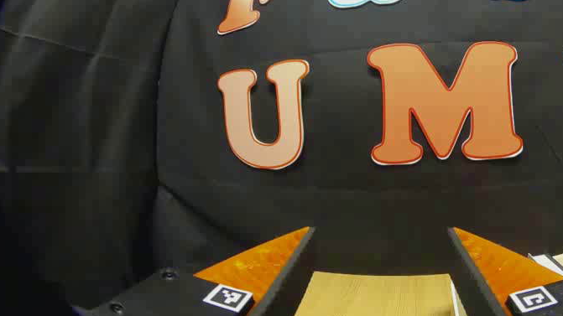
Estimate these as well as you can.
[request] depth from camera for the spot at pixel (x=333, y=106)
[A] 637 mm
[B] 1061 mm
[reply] A
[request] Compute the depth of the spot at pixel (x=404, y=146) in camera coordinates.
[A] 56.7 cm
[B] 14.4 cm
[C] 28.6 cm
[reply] A
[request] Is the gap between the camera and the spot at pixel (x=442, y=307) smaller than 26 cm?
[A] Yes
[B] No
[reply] B
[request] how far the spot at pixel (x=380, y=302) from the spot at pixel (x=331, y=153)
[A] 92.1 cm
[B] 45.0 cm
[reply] B
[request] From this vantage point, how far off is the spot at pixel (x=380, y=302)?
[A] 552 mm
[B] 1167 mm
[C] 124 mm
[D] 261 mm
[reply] A
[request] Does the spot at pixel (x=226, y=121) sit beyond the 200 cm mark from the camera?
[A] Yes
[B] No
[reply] B
